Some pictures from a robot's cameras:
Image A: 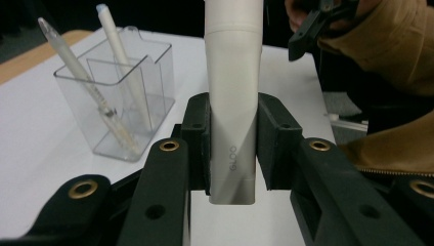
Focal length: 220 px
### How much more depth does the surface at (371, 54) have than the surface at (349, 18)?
4.0in

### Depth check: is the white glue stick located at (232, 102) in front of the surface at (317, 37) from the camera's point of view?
yes

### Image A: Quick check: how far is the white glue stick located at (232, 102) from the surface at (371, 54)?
12.0in

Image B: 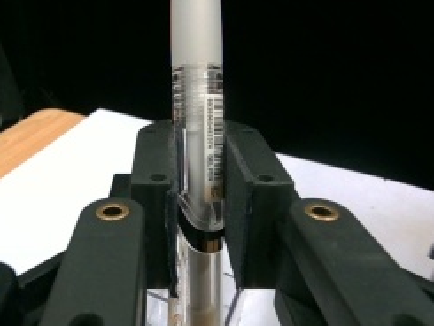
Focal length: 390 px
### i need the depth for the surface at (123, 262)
2.4in

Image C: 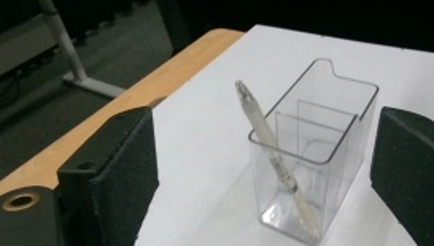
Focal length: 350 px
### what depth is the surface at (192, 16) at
62.9in

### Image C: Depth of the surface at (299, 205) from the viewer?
9.9in

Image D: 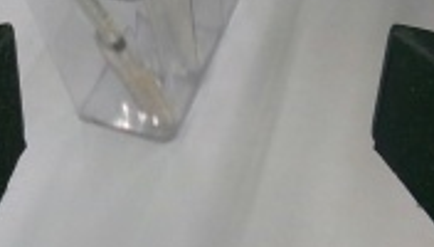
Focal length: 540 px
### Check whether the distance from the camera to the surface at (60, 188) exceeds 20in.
no

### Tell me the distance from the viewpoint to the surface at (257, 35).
12.8in

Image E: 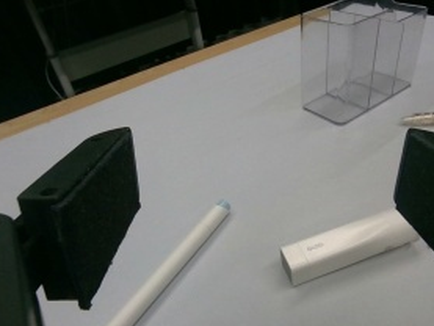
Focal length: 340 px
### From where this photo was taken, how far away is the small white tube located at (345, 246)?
8.2in

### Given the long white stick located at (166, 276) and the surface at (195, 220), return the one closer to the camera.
the long white stick located at (166, 276)

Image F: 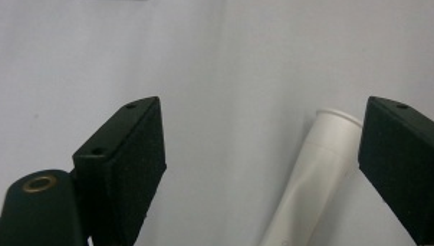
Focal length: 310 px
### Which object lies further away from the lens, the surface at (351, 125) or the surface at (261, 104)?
the surface at (261, 104)

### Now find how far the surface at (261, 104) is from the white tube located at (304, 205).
2.5in

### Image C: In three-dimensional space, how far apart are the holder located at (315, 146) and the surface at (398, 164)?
7.3in

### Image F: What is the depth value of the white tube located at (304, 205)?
5.4in

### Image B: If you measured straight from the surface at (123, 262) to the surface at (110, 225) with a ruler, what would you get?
0.4in

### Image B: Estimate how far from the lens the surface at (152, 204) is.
3.2in

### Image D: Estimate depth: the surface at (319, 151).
10.9in

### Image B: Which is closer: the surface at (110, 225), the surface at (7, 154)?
the surface at (110, 225)

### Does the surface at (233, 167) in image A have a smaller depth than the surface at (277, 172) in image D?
yes

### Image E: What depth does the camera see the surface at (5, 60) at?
67.3in

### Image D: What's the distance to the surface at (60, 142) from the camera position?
11.4in

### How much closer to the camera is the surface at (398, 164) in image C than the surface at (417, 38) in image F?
2.9in

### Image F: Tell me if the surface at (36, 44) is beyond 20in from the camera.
no

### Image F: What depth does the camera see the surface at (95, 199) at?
2.9in

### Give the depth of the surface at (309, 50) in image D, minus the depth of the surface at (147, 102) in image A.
2.9in

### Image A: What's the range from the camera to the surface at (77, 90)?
7.6in

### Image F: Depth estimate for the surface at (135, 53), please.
8.0in

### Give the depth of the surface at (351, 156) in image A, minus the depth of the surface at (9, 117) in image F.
4.3in

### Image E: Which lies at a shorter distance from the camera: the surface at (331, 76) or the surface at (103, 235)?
the surface at (103, 235)

